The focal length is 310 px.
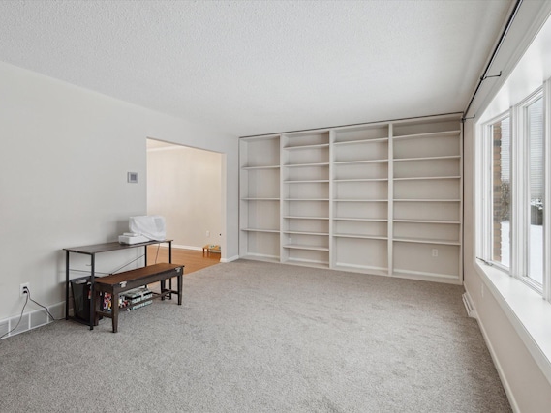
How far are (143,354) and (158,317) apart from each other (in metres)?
0.73

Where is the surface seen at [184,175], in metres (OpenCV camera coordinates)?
(-2.12, -0.72, 7.05)

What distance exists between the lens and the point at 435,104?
386 centimetres

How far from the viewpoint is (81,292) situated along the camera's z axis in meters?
2.82

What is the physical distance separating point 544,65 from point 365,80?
1482 millimetres

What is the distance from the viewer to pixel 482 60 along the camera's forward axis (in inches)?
101

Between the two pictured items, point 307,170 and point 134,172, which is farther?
point 307,170

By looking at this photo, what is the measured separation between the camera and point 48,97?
2.88 m

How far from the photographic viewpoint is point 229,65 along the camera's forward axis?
8.68 ft

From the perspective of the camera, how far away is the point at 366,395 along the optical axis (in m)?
1.85

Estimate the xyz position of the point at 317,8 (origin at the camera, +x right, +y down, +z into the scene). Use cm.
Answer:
(25, -121, 187)

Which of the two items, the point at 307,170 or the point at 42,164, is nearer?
the point at 42,164

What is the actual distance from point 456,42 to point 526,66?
63 cm

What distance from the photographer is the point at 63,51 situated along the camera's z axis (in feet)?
7.81

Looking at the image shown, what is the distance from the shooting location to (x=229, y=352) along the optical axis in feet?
7.63

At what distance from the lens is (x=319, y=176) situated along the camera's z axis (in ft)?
17.9

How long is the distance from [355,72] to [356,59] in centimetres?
26

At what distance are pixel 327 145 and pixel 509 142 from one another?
275 centimetres

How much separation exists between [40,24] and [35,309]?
2386mm

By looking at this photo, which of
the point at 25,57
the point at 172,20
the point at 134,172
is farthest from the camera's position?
the point at 134,172

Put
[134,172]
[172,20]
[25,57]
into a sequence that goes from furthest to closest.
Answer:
[134,172], [25,57], [172,20]

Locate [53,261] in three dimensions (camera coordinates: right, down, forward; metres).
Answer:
(-2.18, 0.54, 2.94)

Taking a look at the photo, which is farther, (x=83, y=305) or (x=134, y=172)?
(x=134, y=172)
